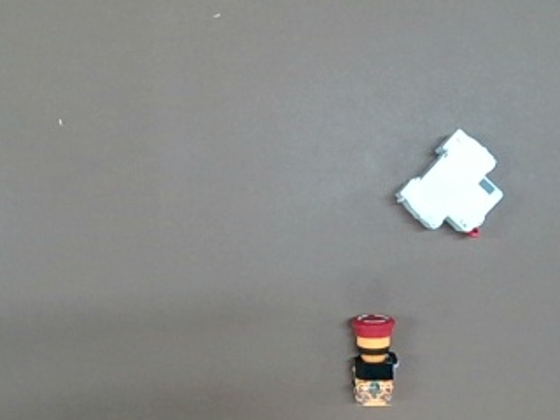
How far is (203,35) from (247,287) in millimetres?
225

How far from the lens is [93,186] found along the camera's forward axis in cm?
61.7

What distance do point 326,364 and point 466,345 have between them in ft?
0.423

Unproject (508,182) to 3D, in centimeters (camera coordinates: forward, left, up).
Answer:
(60.7, -20.3, 2.3)

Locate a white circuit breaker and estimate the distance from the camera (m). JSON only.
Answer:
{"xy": [452, 186], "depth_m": 0.575}

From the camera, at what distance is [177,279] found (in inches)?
24.18

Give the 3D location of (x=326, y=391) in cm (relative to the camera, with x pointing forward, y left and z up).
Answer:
(61.0, -4.3, -16.7)

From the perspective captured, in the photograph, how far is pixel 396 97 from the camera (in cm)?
61.0

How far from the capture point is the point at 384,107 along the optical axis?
2.003ft

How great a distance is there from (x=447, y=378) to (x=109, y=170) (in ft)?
1.181

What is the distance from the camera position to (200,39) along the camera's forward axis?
61.5cm

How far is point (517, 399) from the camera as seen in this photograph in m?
0.605

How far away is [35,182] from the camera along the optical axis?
24.35 inches

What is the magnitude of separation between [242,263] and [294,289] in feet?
0.174

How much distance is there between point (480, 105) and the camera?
23.94 inches
